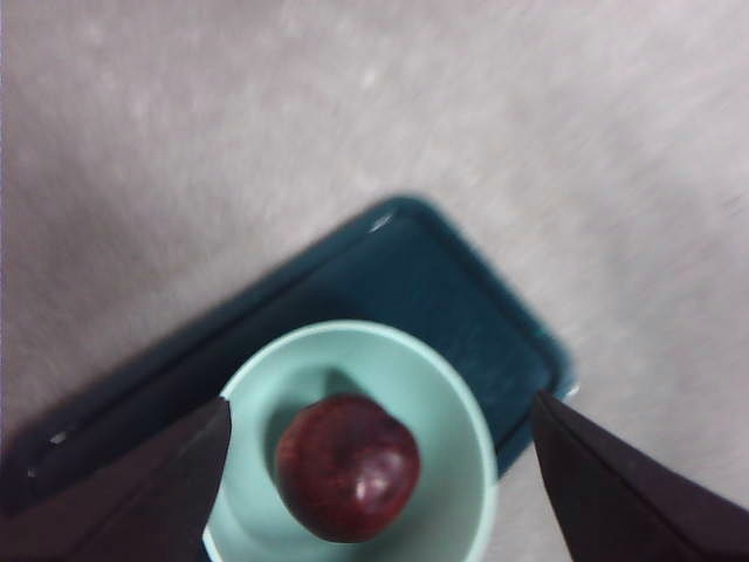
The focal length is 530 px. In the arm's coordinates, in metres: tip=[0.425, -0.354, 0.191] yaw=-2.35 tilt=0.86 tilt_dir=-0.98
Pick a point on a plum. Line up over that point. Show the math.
Plum: at (348, 466)
Going straight down, the gripper lands at: (327, 474)
Error right in the image: about 0.007 m
Error up in the image: about 0.003 m
Image right, in the arm's axes = (cos(yaw), sin(yaw)) = (cos(-2.35), sin(-2.35)) = (-0.703, -0.711)
Image up, in the arm's axes = (-sin(yaw), cos(yaw)) = (0.711, -0.703)
Move = error right * image right + error up * image up = 0.007 * (-0.703, -0.711) + 0.003 * (0.711, -0.703) = (-0.003, -0.007) m
New position = tip + move = (0.425, -0.354) + (-0.003, -0.007) = (0.422, -0.361) m
Distance to move = sqrt((-0.003)^2 + (-0.007)^2) = 0.008 m
Lined up to begin with (within 0.02 m)? 0.008 < 0.02, so yes
